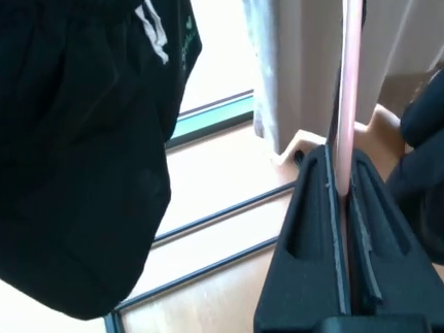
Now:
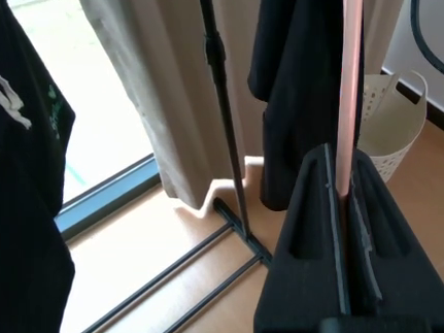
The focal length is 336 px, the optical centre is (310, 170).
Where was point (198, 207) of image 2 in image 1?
[279, 153]
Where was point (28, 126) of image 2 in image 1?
[165, 61]
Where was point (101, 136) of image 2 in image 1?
[210, 60]
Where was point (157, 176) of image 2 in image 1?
[251, 113]
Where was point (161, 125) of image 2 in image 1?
[269, 68]
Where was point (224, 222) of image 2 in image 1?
[299, 174]
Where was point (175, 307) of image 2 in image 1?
[238, 239]
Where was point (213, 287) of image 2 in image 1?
[275, 232]
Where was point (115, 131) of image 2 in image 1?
[223, 58]
